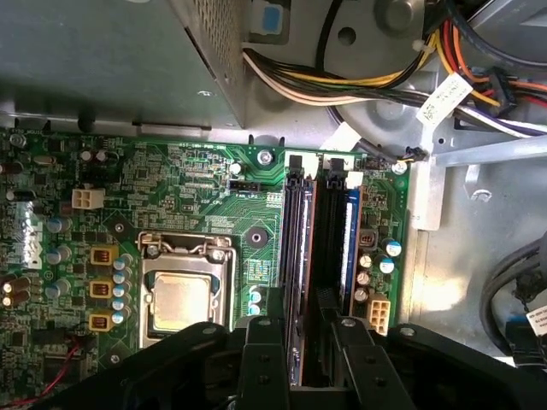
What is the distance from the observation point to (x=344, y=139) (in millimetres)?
182

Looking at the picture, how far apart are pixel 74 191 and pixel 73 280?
0.171 feet

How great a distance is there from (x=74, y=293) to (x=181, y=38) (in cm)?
17.0

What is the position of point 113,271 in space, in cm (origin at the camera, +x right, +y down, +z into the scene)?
(-8.7, 3.4, 18.2)

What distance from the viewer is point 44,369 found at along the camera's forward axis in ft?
0.62

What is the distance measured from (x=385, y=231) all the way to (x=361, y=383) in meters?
0.12

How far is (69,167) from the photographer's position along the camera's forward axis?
0.18 meters

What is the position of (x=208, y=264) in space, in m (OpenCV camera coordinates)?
(-0.035, 0.030, 0.181)

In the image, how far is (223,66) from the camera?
0.11 metres

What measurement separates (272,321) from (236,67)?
102mm

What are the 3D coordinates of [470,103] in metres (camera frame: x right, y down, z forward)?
(0.098, -0.052, 0.167)

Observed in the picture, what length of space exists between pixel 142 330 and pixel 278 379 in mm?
131

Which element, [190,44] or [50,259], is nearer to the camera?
[190,44]

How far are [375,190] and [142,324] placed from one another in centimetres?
14.6

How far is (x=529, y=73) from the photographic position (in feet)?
0.56

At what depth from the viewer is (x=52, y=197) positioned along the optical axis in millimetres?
182

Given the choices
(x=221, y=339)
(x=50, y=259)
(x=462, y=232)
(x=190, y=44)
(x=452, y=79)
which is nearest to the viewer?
(x=190, y=44)

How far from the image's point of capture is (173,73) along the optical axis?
0.303 ft

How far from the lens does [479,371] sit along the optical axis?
81mm

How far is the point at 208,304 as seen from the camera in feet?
0.60

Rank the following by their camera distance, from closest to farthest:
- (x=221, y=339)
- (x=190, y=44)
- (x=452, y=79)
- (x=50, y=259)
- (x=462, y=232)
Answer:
(x=190, y=44) < (x=221, y=339) < (x=452, y=79) < (x=50, y=259) < (x=462, y=232)

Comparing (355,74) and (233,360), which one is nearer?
(233,360)
